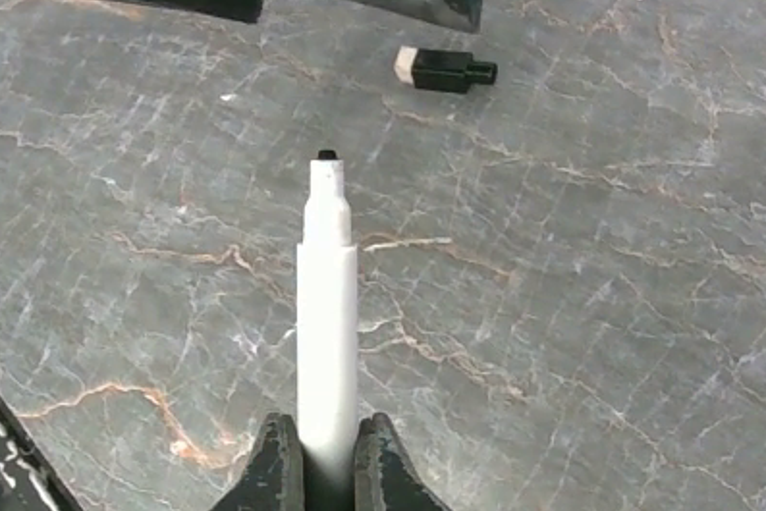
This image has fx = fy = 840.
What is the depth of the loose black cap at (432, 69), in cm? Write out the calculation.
Physical span ≈ 4.2 cm
Opposite edges: (394, 66), (497, 76)
Span in the image = √((497 - 394)² + (76 - 66)²) = 103 px
Depth = focal length × physical span / span in the image = 840 × 4.2 / 103 = 34.3 cm
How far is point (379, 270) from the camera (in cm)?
31.8
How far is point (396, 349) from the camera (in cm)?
30.3
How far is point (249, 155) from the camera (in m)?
0.357
